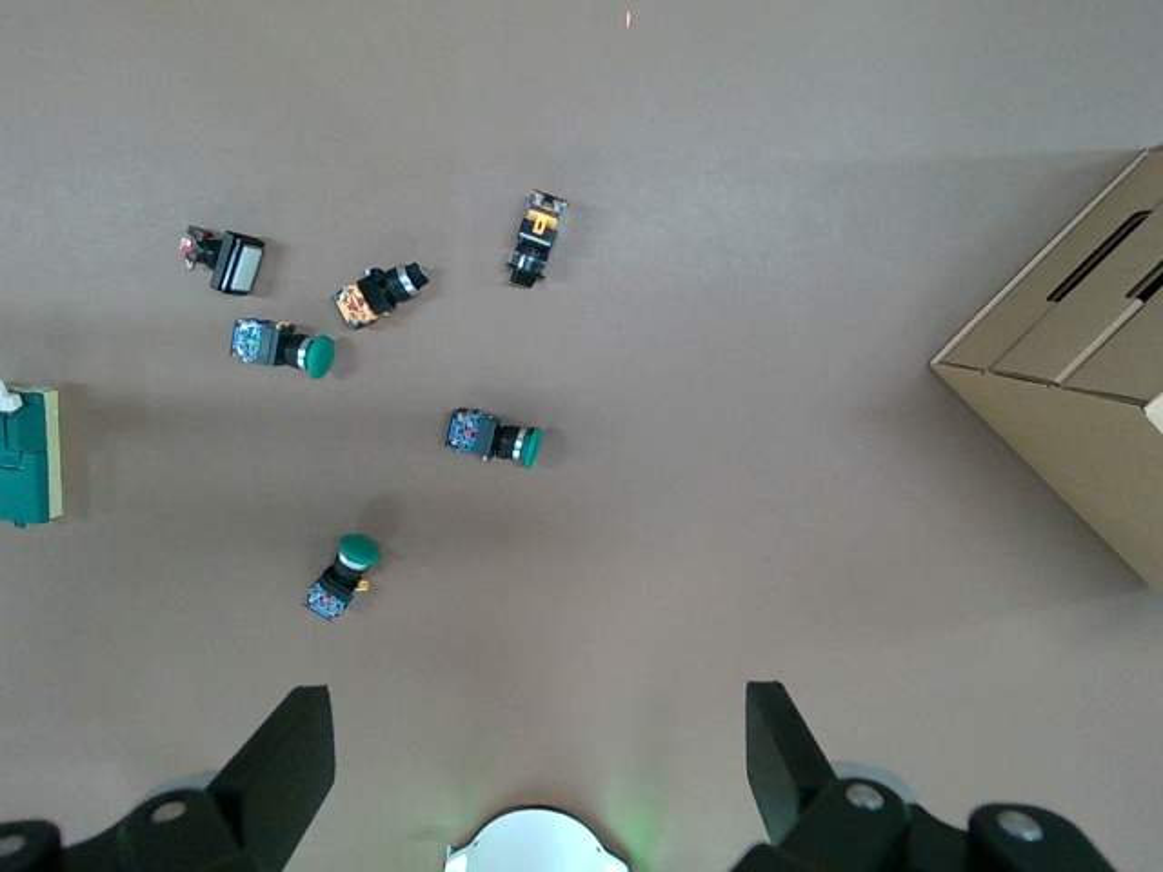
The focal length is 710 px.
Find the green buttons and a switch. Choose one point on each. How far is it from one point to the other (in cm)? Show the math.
Green buttons: pixel (491, 436), depth ≈ 60.8 cm
Switch: pixel (28, 455), depth ≈ 60.9 cm
Offset in the image plane ≈ 40.7 cm
Depth offset = 60.9 − 60.8 = 0.1 cm
Distance = √(offset in the image plane² + depth offset²) = √(40.7² + 0.1²) = 40.7 cm
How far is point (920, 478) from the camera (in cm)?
63.9
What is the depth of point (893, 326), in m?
0.612
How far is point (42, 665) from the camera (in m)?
0.689
